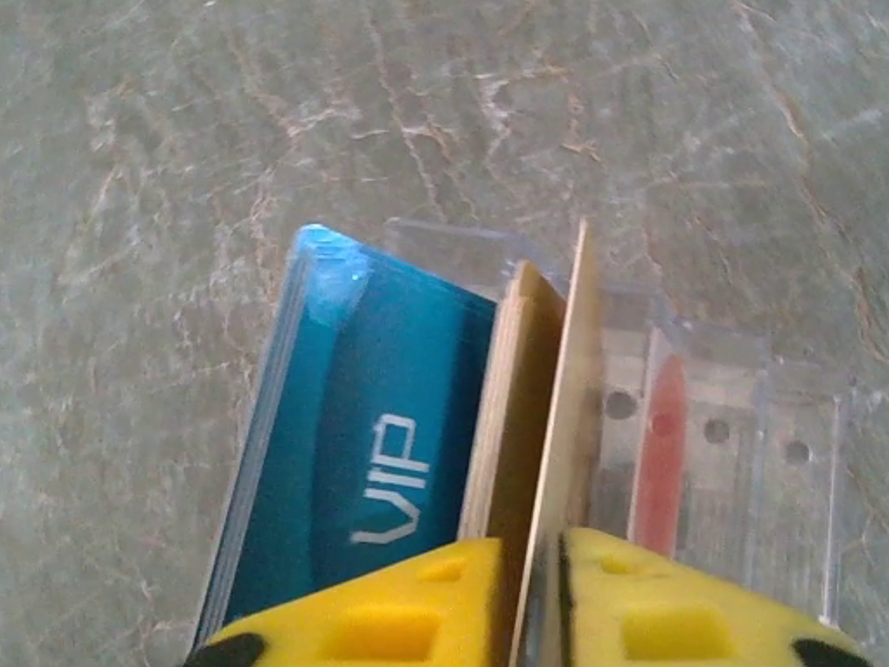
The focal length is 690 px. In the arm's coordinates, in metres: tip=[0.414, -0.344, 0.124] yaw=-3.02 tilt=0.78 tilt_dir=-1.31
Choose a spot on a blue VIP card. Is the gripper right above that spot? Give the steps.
Blue VIP card: at (372, 454)
Going straight down, the gripper lands at: (526, 568)
Error right in the picture ≈ -0.026 m
Error up in the picture ≈ 0.017 m
Picture right, in the arm's axes = (cos(yaw), sin(yaw)) = (cos(-3.02), sin(-3.02)) = (-0.993, -0.121)
Picture up, in the arm's axes = (-sin(yaw), cos(yaw)) = (0.121, -0.993)
Move = error right × picture right + error up × picture up = -0.026 × (-0.993, -0.121) + 0.017 × (0.121, -0.993) = (0.028, -0.014) m
Goal = tip + move = (0.414, -0.344) + (0.028, -0.014) = (0.442, -0.358) m
Length of the move = √(0.028² + (-0.014)²) = 0.031 m
Lined up (within 0.02 m)? 0.031 ≥ 0.02, so no
